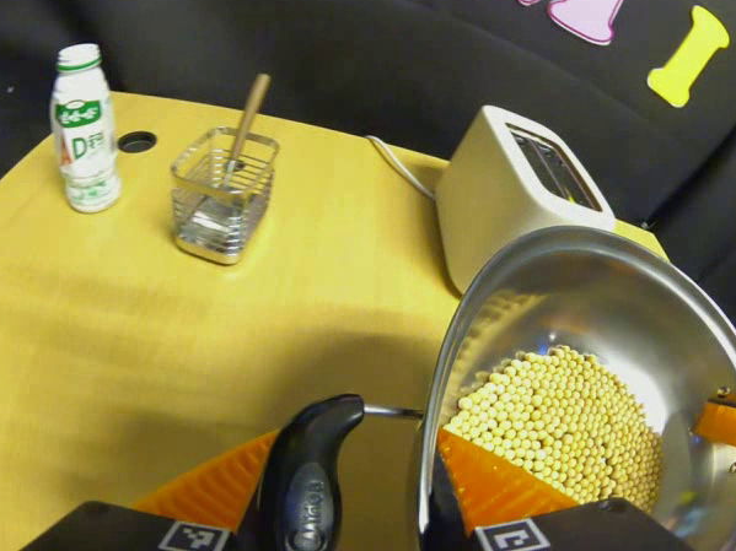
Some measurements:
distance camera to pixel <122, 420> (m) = 0.229
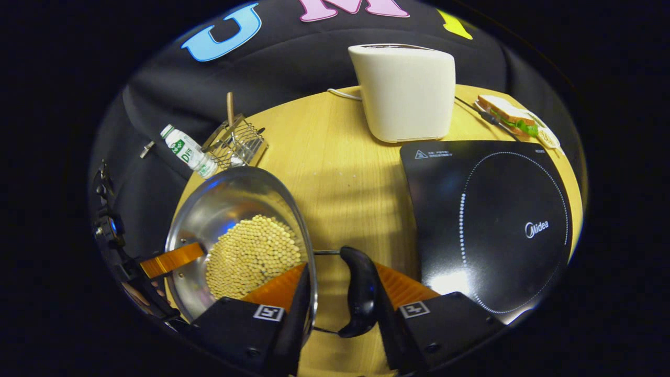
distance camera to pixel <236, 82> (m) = 0.434
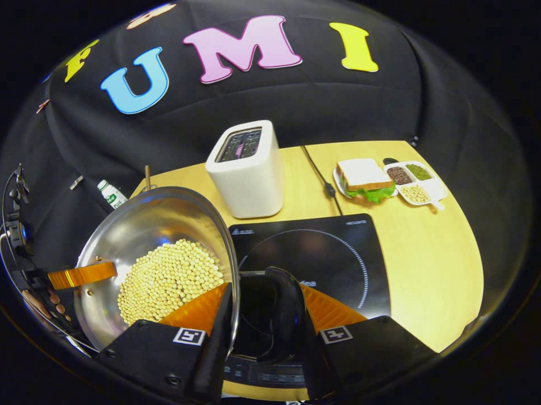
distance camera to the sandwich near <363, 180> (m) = 0.359
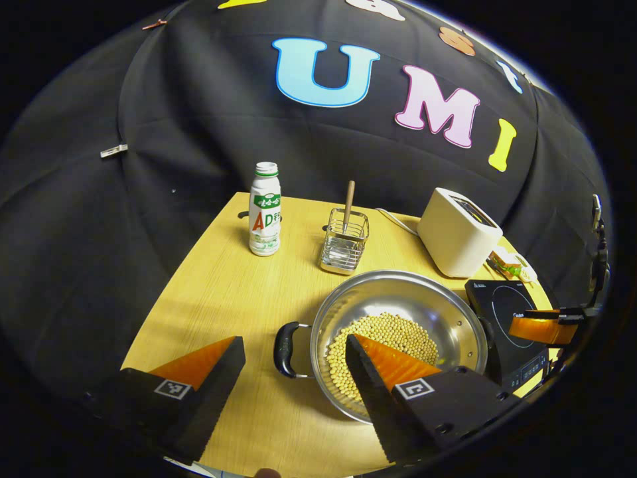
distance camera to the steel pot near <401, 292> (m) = 0.324
